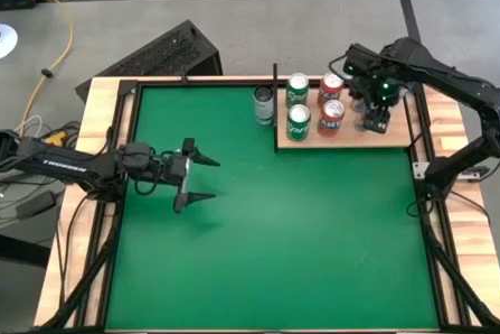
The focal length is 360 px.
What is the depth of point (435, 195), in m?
0.934
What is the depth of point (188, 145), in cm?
89.4
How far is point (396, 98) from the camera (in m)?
0.797
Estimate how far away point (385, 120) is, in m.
0.829
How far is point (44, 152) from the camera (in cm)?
74.3
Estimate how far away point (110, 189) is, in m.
0.911
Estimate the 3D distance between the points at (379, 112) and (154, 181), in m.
0.564
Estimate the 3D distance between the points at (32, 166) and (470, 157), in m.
0.963
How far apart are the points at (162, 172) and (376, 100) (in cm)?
53.8
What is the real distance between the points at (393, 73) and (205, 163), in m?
0.503
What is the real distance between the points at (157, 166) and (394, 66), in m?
0.577
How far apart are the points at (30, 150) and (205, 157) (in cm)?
37.4
